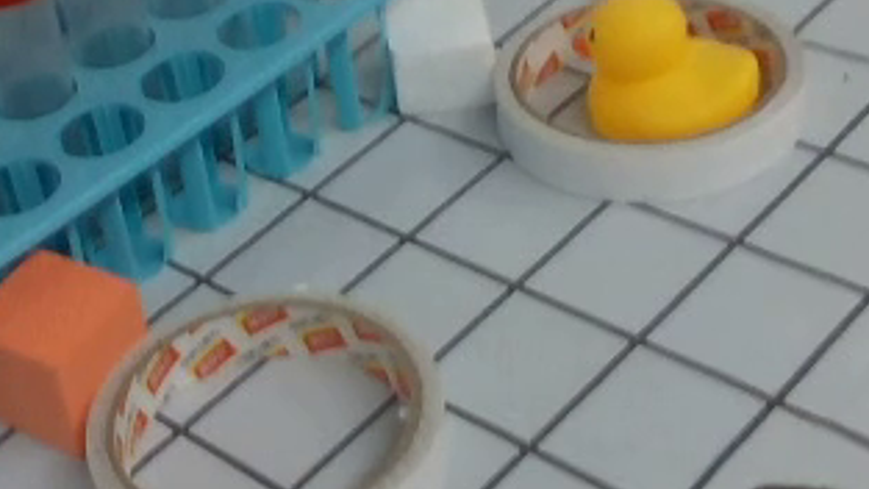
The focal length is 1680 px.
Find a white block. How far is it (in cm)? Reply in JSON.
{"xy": [440, 34], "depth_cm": 54.3}
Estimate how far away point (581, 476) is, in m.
0.42
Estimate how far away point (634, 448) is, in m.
0.42
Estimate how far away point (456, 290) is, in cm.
48.1
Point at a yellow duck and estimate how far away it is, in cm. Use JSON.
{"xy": [667, 84], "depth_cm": 50.2}
